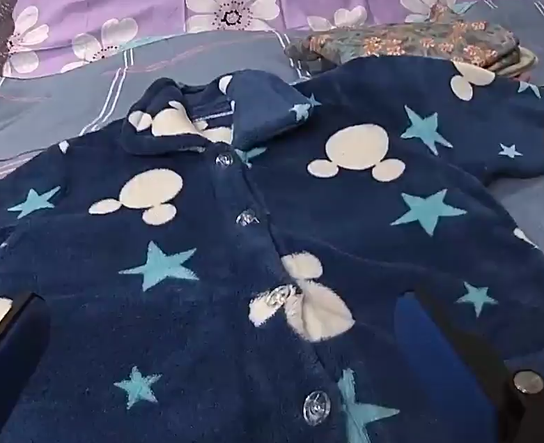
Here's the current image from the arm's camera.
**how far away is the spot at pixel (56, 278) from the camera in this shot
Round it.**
0.27 m

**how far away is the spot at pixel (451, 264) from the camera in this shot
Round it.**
0.27 m

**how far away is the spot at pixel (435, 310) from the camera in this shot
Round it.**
0.10 m

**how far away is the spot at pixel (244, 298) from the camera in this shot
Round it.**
0.26 m

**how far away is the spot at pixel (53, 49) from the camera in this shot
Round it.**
0.92 m

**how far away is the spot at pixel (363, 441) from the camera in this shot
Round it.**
0.18 m

